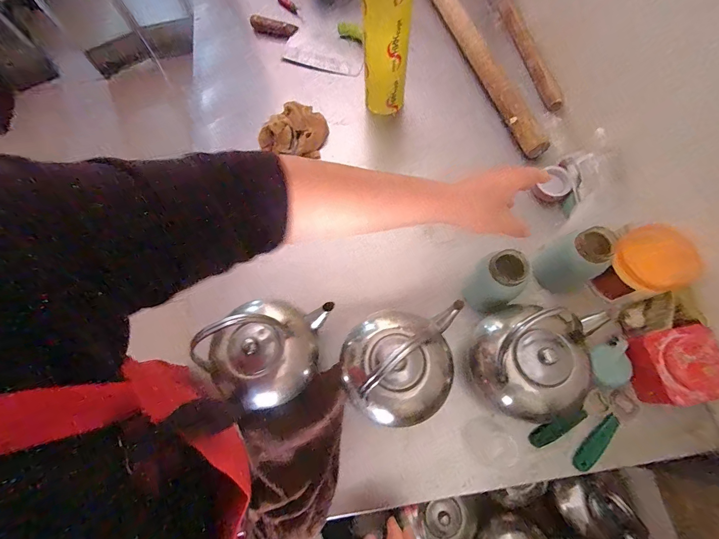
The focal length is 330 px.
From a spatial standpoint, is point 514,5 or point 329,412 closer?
point 329,412

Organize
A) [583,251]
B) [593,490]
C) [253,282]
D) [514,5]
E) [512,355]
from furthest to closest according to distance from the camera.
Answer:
[514,5] → [593,490] → [253,282] → [583,251] → [512,355]

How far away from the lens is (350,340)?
0.477 m

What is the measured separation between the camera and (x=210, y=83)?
723 mm

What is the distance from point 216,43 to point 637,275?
0.975 m

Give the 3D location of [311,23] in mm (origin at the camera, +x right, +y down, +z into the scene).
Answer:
(-114, -579, 778)

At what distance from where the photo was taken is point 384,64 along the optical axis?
0.589m

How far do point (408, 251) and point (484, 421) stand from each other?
303mm

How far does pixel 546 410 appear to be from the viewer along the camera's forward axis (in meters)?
0.430

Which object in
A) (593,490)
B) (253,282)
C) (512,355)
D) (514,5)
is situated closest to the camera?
(512,355)

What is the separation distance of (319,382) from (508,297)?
312 millimetres

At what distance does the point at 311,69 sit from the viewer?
2.451 feet

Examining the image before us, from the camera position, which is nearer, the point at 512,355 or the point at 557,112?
the point at 512,355

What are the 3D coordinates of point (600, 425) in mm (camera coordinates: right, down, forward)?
(349, 227, 472)

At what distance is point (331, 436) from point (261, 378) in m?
0.132

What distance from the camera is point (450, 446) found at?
495 millimetres

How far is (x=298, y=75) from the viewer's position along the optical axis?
29.48 inches

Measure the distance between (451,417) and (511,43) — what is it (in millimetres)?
783

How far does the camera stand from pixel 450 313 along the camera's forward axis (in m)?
0.463

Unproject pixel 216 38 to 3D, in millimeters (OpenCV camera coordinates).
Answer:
(-340, -547, 781)

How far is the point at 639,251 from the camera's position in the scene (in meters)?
0.488

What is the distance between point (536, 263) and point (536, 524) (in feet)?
1.682

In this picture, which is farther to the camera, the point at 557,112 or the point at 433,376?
the point at 557,112
